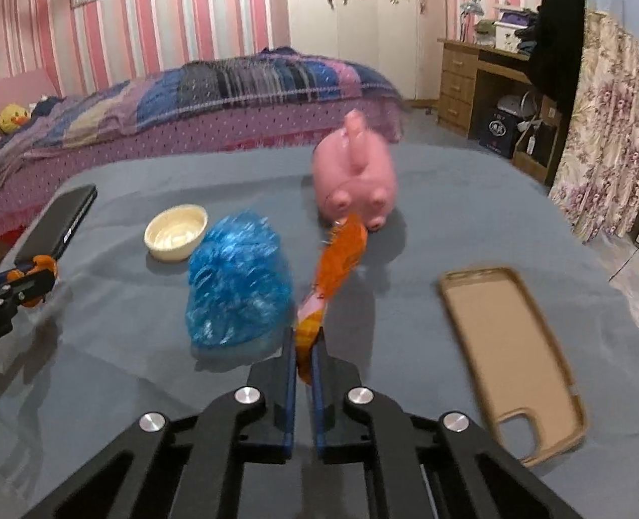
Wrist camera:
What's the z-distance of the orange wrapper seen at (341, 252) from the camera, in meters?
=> 0.126 meters.
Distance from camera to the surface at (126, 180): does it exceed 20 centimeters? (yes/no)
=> Yes.
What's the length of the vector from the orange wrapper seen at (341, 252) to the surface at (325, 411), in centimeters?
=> 6.7 centimeters.
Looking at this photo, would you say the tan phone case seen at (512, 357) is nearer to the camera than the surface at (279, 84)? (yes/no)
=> Yes.
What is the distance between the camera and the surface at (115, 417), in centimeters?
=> 13.9 centimeters.
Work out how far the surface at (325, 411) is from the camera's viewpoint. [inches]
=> 3.0 inches.
